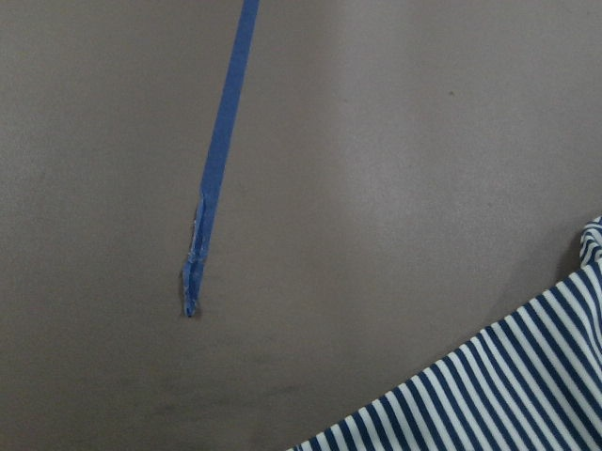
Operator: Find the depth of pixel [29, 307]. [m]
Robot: 0.182 m
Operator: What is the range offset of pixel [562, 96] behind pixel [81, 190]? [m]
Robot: 0.041 m
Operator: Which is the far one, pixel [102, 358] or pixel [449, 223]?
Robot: pixel [449, 223]
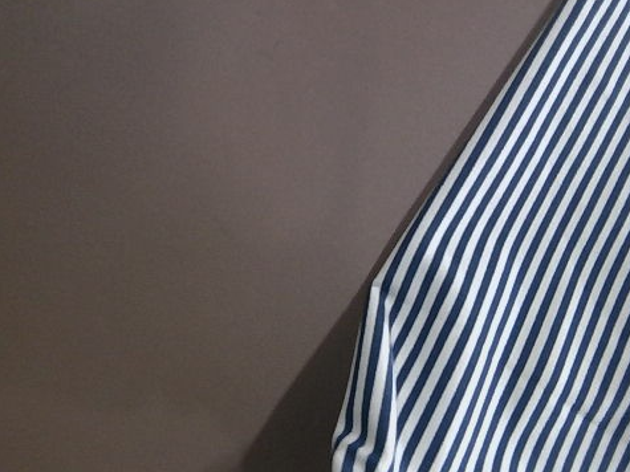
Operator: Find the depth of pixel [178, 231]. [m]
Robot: 0.214 m
